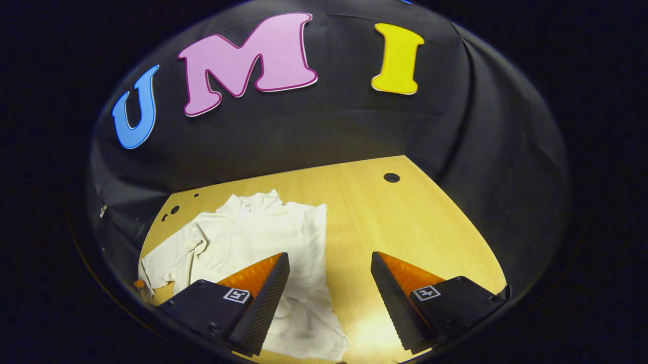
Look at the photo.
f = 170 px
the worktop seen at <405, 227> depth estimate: 32.0 cm.
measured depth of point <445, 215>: 32.4 cm.
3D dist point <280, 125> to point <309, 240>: 34.2 cm.
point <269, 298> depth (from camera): 7.5 cm.
